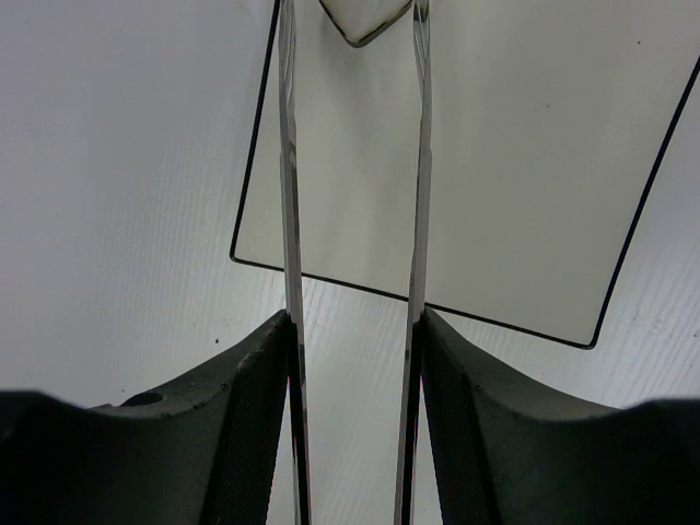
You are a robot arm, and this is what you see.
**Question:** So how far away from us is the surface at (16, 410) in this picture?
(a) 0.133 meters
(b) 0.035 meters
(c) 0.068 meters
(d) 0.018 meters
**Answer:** b

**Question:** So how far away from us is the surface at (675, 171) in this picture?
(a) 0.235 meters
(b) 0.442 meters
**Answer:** a

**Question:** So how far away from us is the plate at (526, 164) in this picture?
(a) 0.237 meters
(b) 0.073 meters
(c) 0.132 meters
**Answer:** a

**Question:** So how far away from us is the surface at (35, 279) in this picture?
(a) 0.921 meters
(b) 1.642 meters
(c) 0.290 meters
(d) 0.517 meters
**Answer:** c

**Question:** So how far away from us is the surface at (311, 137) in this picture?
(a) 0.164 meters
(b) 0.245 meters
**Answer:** b

